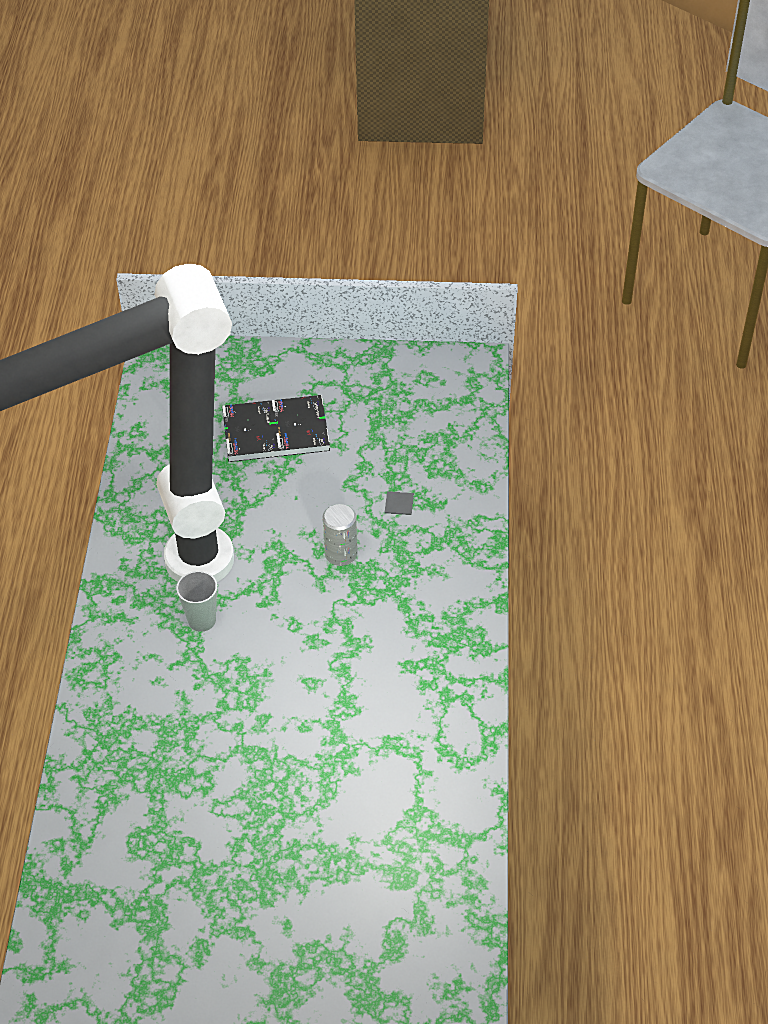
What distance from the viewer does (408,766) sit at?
10.346ft

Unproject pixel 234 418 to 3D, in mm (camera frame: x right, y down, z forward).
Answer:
(-319, -200, 3682)

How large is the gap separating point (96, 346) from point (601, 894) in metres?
1.625

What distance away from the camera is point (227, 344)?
385.1cm

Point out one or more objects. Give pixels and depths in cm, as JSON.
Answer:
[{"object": "tile", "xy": [399, 503], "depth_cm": 354.7}, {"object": "cup", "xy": [198, 599], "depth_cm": 335.9}]

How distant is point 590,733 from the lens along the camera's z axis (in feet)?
12.826

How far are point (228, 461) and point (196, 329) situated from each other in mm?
748

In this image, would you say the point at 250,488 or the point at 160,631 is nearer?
the point at 160,631

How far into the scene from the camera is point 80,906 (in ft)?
9.779

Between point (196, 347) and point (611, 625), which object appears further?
point (611, 625)

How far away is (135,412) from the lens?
3.722m

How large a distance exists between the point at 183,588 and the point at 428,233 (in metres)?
2.001

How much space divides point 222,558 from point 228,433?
349 mm

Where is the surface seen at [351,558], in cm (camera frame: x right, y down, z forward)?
(-6.5, 9.3, 344.0)

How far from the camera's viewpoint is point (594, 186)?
5.122 m

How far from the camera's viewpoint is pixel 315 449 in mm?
3638

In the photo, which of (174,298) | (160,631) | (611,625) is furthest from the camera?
(611,625)

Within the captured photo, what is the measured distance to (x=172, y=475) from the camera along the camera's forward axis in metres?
3.230
